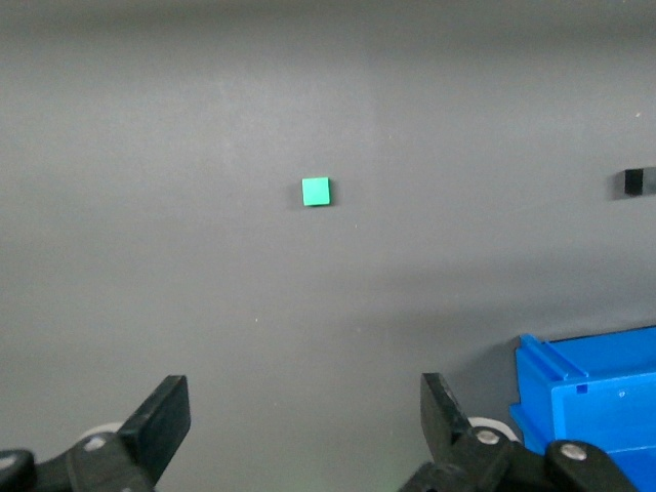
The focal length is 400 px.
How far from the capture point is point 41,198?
592 millimetres

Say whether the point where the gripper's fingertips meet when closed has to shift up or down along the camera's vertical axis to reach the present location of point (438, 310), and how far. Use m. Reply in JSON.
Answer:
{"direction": "down", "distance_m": 0.029}

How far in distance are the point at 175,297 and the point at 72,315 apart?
0.170 metres

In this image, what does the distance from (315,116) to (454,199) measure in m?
0.235

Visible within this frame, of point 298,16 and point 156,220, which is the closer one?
point 298,16

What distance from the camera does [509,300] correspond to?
60.1 centimetres

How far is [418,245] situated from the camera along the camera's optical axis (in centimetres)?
59.1

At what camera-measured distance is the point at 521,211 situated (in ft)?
1.911

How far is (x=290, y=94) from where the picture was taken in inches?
22.24

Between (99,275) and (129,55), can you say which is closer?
(129,55)

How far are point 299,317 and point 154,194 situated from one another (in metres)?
0.285

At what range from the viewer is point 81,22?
1.798 feet

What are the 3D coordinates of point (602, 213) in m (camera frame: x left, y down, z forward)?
(-0.398, -0.054, 0.578)

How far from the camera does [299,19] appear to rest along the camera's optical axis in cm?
54.5

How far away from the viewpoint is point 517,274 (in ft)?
1.952

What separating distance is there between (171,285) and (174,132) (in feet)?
0.748

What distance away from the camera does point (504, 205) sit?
581 millimetres

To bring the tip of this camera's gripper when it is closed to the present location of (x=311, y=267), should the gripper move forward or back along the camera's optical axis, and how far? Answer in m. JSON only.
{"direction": "forward", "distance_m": 0.438}

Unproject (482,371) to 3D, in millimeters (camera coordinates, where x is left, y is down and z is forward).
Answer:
(-236, 190, 619)

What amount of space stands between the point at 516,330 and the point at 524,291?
0.204ft

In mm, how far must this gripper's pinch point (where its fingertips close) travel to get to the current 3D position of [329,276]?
439

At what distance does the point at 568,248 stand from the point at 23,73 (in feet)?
2.733

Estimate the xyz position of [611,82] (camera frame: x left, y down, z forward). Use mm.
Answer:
(-393, -235, 552)

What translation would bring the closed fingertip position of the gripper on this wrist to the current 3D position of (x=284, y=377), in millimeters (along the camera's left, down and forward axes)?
(64, 139, 462)
